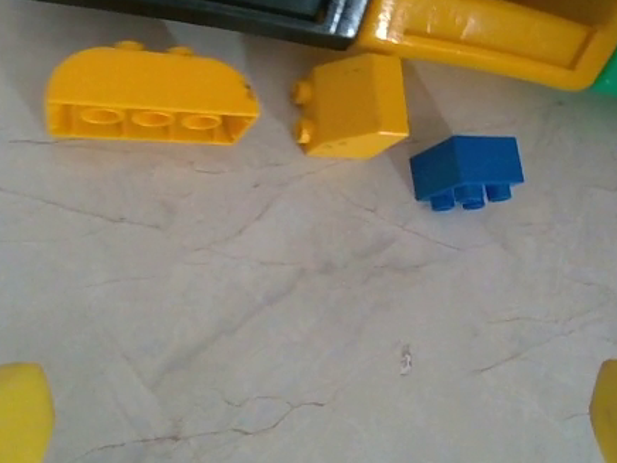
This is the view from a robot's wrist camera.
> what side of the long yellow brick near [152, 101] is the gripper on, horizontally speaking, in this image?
right
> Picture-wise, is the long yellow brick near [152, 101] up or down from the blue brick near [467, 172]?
up
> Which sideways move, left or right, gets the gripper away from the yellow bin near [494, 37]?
left
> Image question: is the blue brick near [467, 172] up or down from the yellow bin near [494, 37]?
down
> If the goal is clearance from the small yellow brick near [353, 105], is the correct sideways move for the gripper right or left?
left
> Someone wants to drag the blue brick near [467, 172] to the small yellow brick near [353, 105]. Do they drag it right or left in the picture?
left
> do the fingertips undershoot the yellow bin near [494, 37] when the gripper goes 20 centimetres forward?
No.
